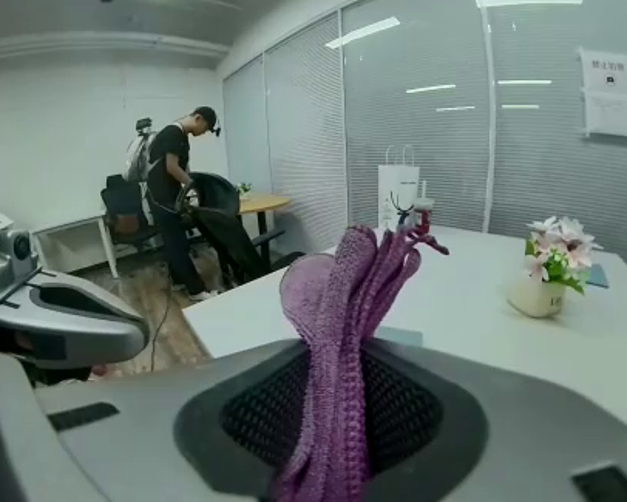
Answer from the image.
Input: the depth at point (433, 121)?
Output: Point (433, 121) appears at a camera distance of 1.26 m.
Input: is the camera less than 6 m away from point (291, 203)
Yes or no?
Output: Yes.
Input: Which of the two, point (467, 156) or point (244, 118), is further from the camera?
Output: Of point (467, 156) and point (244, 118), the camera is farther from point (244, 118).
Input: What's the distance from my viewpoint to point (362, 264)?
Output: Measured from the camera, point (362, 264) is 0.11 m away.
